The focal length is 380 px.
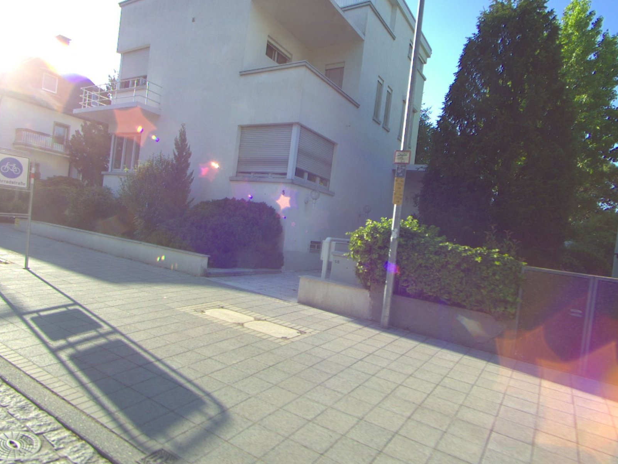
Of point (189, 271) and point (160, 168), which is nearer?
point (189, 271)

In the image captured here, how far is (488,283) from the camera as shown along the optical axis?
5.24 m

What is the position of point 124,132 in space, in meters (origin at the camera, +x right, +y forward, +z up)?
(-7.54, 15.97, 3.90)

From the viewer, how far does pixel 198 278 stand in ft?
27.9

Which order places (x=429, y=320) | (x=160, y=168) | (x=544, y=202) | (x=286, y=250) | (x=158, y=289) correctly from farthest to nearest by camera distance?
(x=160, y=168)
(x=286, y=250)
(x=544, y=202)
(x=158, y=289)
(x=429, y=320)

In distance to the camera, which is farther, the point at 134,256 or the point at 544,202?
the point at 134,256

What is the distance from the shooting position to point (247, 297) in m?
7.08

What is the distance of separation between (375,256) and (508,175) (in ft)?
15.7

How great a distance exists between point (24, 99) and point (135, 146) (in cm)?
1684

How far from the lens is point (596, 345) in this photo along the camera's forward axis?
461cm

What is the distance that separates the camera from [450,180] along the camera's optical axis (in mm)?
9677

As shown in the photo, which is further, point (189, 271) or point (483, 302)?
point (189, 271)

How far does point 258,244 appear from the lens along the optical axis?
1021 cm

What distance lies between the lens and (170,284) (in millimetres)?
7578

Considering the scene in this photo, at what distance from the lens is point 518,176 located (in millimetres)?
10538

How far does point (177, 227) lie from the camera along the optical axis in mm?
10069

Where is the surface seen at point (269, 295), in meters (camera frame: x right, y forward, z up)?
(-0.77, 7.49, -1.21)

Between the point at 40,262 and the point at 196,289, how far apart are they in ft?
13.2

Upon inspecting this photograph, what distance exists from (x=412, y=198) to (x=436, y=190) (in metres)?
9.19

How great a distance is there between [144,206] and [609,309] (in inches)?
461

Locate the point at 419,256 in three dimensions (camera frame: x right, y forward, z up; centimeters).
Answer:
(169, 578, -36)

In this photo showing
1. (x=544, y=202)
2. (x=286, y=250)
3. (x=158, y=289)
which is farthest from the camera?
(x=286, y=250)

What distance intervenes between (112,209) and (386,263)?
11.3 meters
